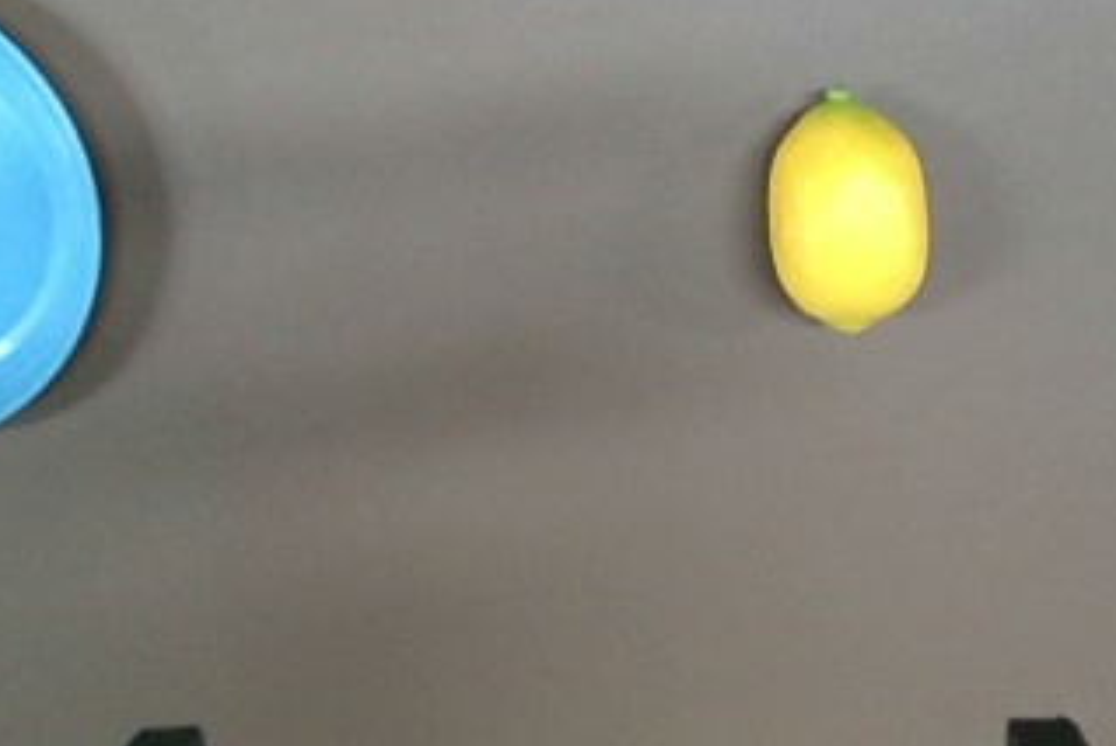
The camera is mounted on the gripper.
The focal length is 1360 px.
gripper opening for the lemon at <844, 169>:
56 mm
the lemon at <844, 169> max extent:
89 mm
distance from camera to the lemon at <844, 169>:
484 mm
